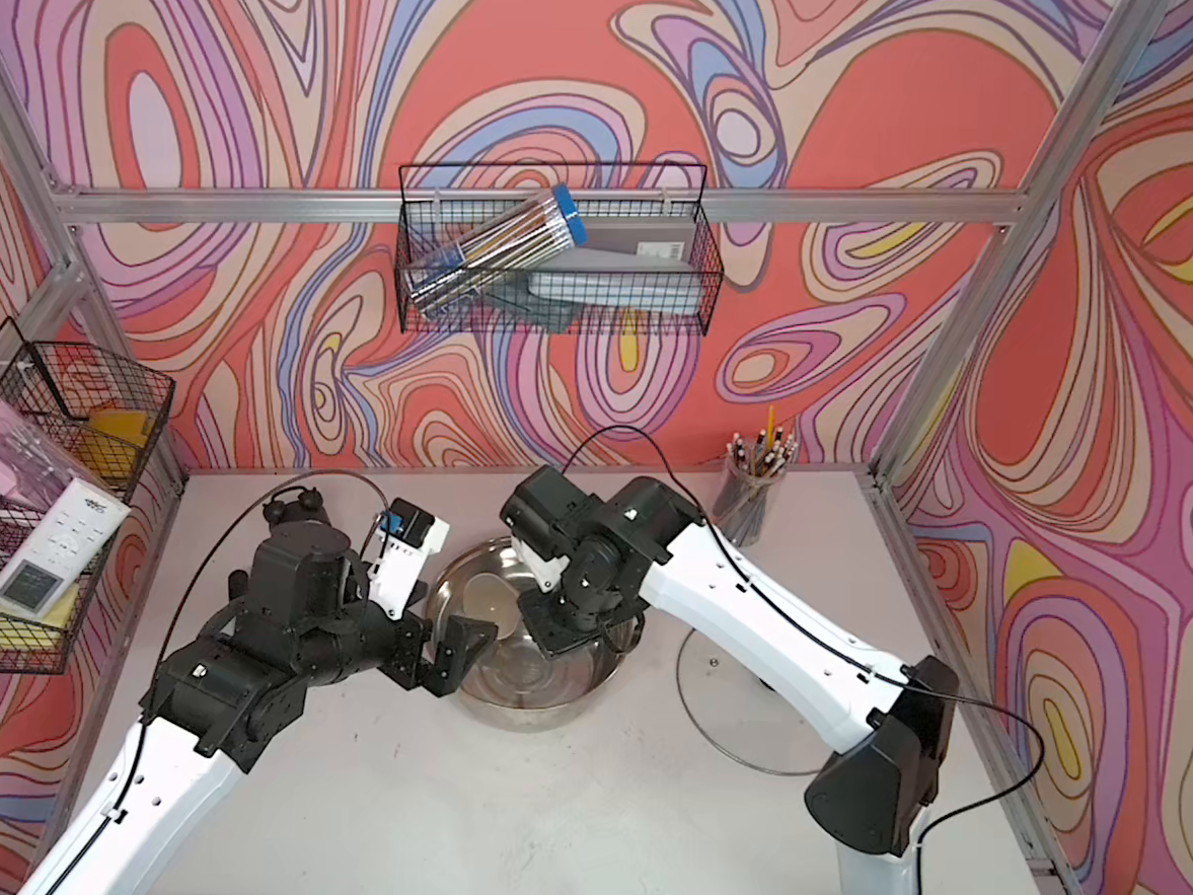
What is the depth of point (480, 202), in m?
0.893
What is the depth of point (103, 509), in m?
0.693
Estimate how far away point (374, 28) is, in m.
0.796
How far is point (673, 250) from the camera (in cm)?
90.2
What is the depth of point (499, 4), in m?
0.778
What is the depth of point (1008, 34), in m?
0.797
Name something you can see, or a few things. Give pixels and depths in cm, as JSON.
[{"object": "yellow item in basket", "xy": [114, 439], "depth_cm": 78.9}, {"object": "grey box in basket", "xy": [624, 264], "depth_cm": 89.4}, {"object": "pack of pencils", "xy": [521, 239], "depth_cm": 79.8}, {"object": "white device in basket", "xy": [52, 564], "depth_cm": 70.2}]
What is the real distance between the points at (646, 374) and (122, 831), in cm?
93.7
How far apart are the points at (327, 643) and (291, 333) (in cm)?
65.3
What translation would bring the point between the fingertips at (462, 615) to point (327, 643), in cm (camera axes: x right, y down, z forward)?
-9.6, 0.7, -13.7
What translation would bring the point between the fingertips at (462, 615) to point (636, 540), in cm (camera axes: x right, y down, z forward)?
13.3, -7.1, -15.7
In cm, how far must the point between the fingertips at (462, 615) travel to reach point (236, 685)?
26.1
